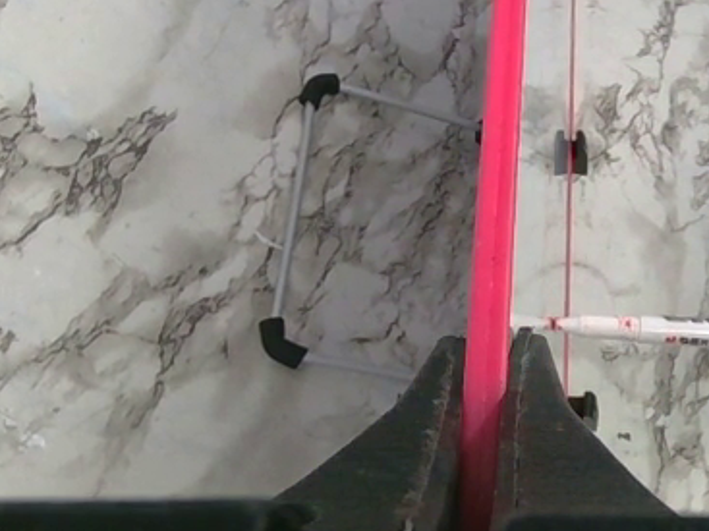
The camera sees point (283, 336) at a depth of 381mm.
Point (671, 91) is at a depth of 579mm.
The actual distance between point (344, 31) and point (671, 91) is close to 259mm.
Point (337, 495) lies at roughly 80mm from the camera.
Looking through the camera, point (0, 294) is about 349mm away.
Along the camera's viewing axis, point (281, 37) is 447mm out.
